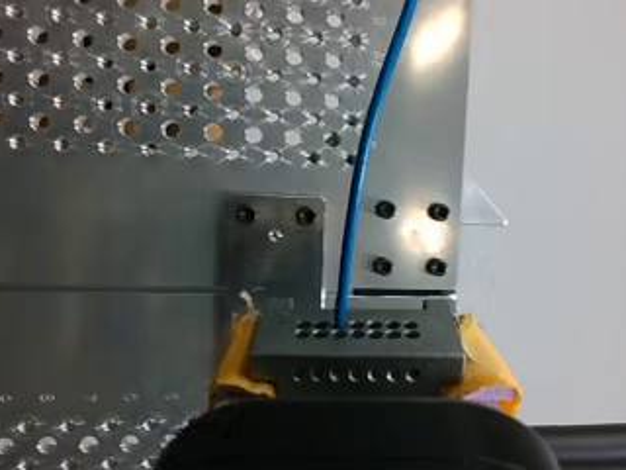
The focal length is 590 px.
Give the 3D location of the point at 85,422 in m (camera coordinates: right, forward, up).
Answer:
(-0.115, 0.303, -0.094)

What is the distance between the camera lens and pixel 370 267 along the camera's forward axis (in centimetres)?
31.3

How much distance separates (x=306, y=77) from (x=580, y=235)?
186 mm

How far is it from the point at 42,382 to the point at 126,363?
0.041 m

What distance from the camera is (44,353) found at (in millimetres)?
299

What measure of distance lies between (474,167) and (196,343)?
0.184 metres

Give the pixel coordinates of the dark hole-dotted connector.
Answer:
(358, 341)

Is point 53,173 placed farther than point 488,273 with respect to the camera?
No

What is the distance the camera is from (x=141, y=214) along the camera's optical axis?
299 millimetres

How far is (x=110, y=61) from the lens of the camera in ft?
0.962

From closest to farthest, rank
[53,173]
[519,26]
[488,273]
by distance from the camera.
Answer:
[53,173] < [519,26] < [488,273]

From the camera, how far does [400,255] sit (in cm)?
31.4

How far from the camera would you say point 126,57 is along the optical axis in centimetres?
29.3

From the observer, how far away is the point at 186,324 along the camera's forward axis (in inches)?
11.99

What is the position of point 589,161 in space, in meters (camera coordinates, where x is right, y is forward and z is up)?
(0.160, 0.334, 0.042)

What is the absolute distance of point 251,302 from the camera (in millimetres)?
305

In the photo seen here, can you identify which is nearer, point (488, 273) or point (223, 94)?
point (223, 94)

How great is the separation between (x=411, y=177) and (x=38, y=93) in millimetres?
187
